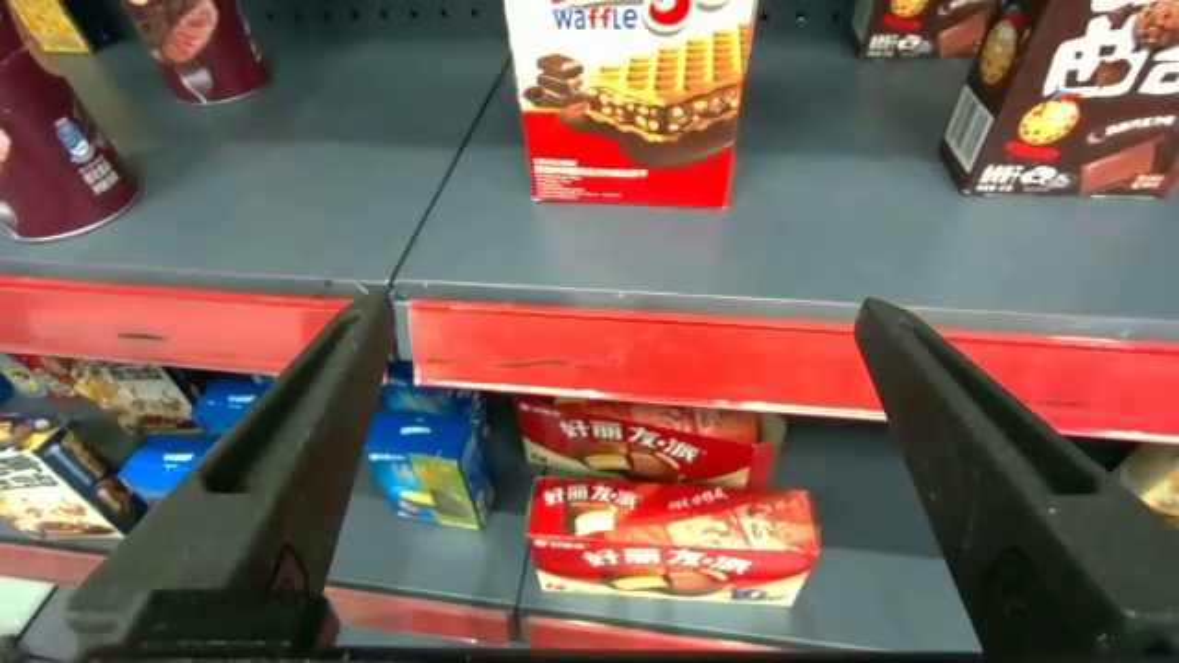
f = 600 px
The depth at the dark blue cracker box @ x=67, y=500 is 60.6 centimeters.
In camera coordinates, the waffle box @ x=629, y=540 has a depth of 51.1 centimeters.
The distance separating the waffle box @ x=629, y=540 and the dark blue cracker box @ x=67, y=500 is roughly 56.8 centimeters.
A ruler laid along the waffle box @ x=629, y=540 would read about 24.5 centimeters.
